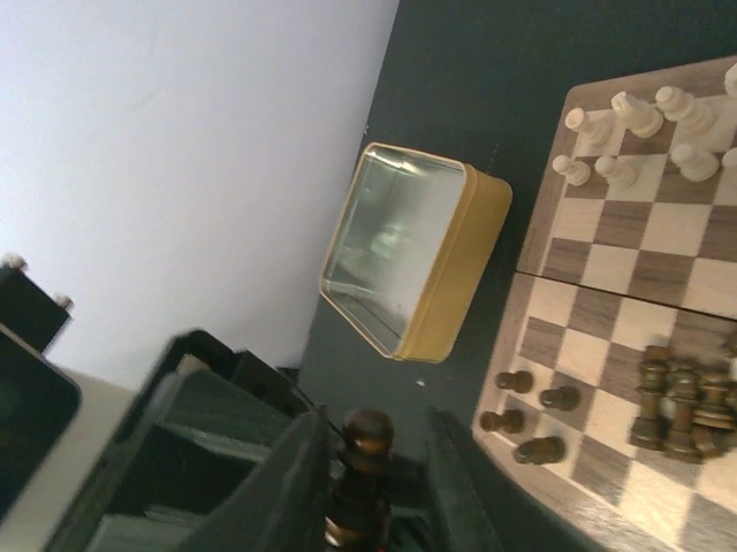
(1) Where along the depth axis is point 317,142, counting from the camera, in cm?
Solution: 68.1 cm.
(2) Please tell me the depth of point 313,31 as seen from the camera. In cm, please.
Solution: 64.6 cm.
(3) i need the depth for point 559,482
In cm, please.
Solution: 28.4 cm.
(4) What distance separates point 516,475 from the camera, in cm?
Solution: 31.1 cm.
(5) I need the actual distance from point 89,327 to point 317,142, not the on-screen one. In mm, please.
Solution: 405 mm.
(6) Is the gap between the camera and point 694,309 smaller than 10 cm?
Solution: No.
